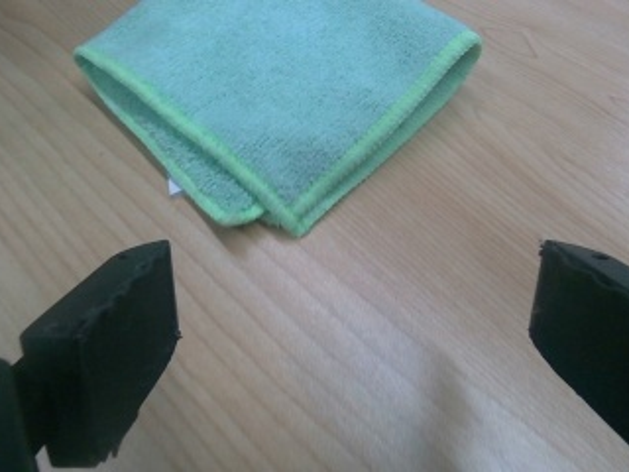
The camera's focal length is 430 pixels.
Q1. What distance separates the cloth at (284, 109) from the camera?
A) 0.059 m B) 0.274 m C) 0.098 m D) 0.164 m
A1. D) 0.164 m

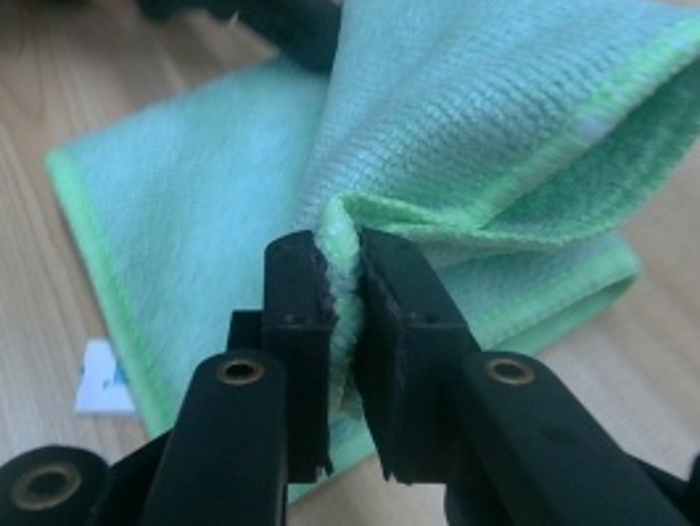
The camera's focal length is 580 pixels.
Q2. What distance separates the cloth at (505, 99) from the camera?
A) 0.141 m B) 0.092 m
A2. B) 0.092 m

